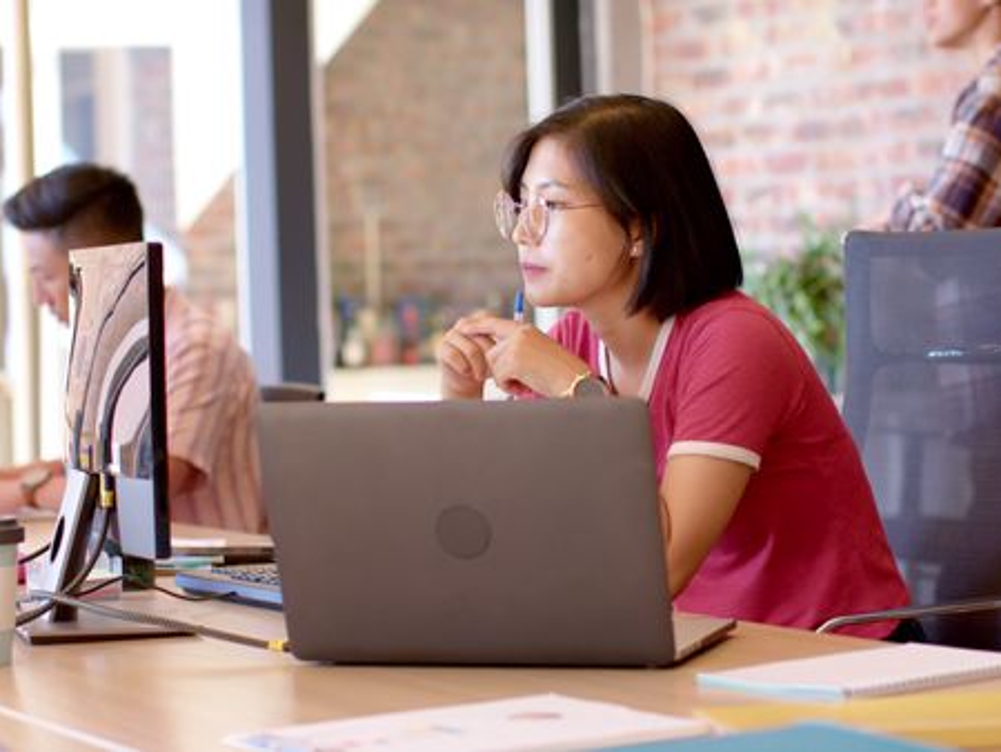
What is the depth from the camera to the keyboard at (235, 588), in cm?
226.8
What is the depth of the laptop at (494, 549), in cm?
174.9
